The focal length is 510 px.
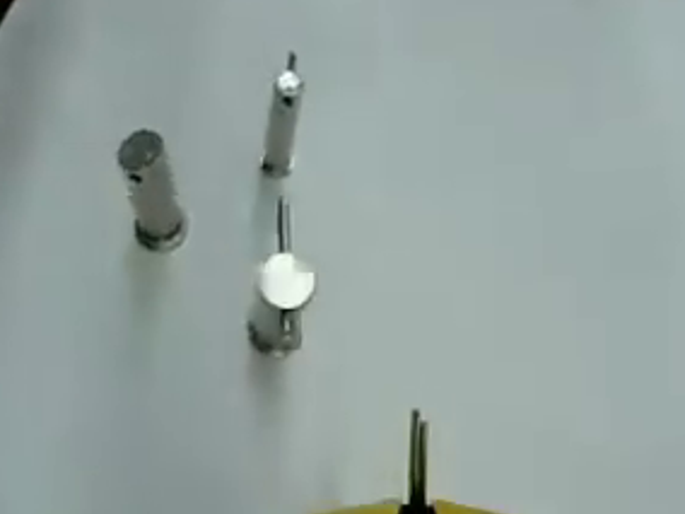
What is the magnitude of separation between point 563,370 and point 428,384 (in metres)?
0.081

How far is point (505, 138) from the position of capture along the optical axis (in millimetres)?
311

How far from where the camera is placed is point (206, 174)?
0.259 metres

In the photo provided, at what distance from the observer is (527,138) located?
0.316 metres

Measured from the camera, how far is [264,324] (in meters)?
0.217

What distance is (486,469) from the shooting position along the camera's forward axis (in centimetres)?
22.5

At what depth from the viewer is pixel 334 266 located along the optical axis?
0.253 meters

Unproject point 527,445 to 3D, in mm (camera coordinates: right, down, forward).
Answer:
(92, 96, 234)

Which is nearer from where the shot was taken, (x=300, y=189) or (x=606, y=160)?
(x=300, y=189)

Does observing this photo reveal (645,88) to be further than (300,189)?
Yes

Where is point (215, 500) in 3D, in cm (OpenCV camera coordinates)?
(-5.7, 10.4, 19.8)

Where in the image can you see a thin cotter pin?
[416, 462]

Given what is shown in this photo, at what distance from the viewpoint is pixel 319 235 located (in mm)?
258

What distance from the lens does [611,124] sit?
1.133ft

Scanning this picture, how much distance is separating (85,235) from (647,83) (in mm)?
454

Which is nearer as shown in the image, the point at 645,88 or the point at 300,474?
the point at 300,474

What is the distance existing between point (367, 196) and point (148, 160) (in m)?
0.125

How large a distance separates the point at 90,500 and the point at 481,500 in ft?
0.597
